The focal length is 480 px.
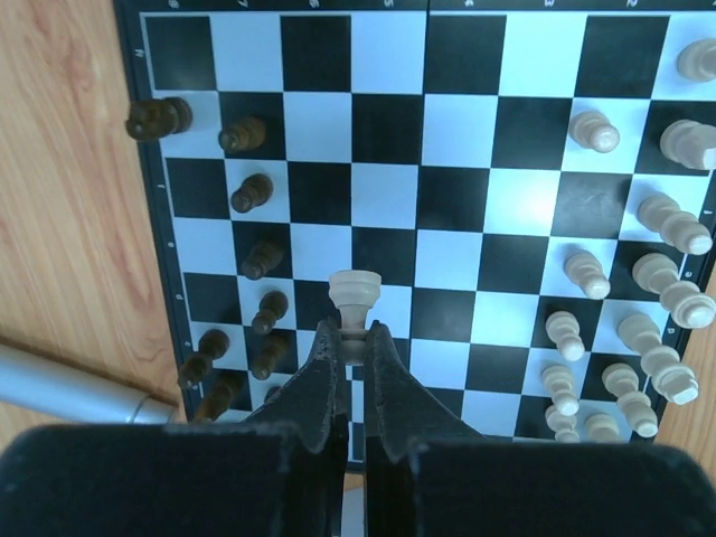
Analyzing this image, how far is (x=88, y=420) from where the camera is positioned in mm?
308

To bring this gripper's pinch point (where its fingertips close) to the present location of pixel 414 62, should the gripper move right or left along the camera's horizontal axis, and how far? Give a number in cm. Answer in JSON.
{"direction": "right", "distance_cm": 2.5}

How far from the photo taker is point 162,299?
0.297 m

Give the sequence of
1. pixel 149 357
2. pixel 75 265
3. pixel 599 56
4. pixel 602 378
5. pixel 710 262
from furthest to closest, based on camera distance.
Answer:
1. pixel 149 357
2. pixel 75 265
3. pixel 602 378
4. pixel 710 262
5. pixel 599 56

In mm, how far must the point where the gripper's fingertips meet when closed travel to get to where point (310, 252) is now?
109

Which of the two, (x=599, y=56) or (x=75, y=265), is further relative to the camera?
(x=75, y=265)

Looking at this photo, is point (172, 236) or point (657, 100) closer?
point (657, 100)

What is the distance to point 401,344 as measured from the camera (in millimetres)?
267

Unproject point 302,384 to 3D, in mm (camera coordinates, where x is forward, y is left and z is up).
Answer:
(93, 11, -22)

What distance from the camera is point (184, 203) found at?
251 mm

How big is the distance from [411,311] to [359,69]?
4.81 inches

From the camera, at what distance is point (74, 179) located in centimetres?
27.3

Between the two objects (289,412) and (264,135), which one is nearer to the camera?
(289,412)

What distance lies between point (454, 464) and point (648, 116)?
22.2 centimetres

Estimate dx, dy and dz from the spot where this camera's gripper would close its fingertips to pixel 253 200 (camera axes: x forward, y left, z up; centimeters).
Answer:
(7.3, 4.8, 5.0)

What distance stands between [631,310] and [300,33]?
0.207m

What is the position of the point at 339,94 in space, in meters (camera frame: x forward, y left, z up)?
(0.219, 0.008, 0.079)

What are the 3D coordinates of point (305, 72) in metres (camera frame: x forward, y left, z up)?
(0.218, 0.023, 0.088)

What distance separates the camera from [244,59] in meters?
0.219

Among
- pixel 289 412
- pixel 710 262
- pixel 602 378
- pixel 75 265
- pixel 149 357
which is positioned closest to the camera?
pixel 289 412

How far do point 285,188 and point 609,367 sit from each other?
193mm

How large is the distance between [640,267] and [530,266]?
0.162ft

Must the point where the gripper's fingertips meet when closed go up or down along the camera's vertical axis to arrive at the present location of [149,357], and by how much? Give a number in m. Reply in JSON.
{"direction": "down", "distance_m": 0.040}

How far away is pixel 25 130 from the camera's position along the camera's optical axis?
265 millimetres

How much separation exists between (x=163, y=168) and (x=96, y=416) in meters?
0.172

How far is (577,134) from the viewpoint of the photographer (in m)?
0.204

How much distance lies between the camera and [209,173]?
24.3cm
